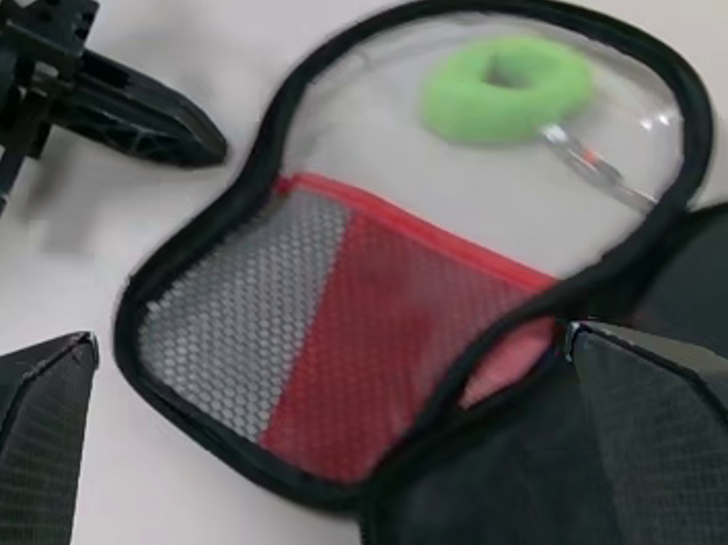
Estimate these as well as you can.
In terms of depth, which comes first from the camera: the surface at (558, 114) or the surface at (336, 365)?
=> The surface at (336, 365)
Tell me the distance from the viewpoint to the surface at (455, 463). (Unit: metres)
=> About 0.253 m
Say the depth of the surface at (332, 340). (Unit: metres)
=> About 0.282 m
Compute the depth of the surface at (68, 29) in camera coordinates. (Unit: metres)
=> About 0.301 m
